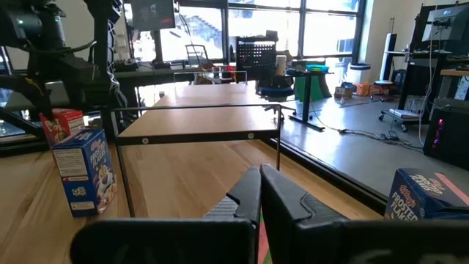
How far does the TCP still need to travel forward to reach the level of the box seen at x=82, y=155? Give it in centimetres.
20.5cm
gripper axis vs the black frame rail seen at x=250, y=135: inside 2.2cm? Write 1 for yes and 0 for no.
0
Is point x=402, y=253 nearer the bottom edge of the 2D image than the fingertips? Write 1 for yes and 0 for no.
1
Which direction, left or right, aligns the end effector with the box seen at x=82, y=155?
left
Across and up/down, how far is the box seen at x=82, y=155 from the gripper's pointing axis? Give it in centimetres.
23.2cm left and 9.1cm down
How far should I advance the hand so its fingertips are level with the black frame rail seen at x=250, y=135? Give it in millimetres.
177mm
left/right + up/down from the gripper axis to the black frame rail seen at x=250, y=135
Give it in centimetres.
0.3cm right and 5.0cm down
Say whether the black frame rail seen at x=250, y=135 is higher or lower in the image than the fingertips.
higher
